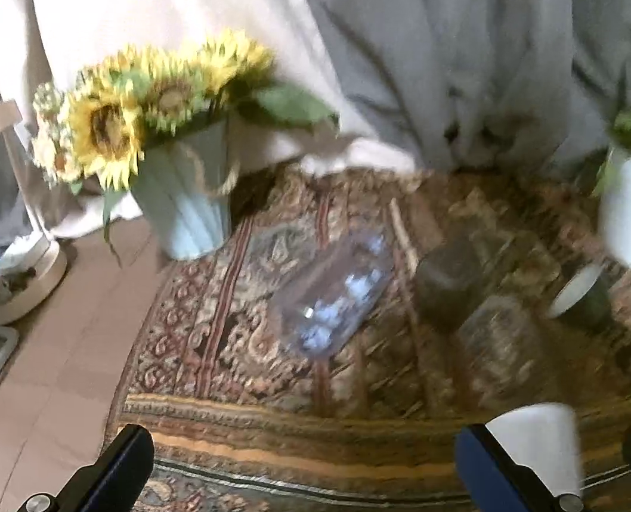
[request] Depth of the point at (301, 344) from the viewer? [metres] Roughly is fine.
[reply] 0.29 m
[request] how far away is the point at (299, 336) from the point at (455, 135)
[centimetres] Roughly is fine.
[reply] 37 cm
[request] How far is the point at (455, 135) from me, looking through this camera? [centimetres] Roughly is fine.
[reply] 47 cm
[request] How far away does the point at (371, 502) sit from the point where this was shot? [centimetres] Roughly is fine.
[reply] 20 cm
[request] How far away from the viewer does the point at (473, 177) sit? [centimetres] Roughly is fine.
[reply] 53 cm
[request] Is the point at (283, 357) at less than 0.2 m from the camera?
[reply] no
